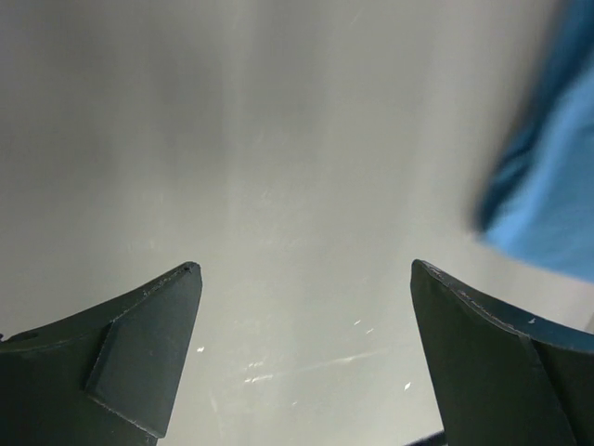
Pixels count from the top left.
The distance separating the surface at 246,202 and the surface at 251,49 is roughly 8 centimeters.
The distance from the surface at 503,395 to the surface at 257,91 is 17 centimeters.
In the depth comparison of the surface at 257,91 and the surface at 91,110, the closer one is the surface at 91,110.
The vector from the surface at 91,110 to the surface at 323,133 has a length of 12 centimeters.
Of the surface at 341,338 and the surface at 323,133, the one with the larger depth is the surface at 341,338.
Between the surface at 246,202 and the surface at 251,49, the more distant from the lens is the surface at 246,202.
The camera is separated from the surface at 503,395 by 8 centimeters.
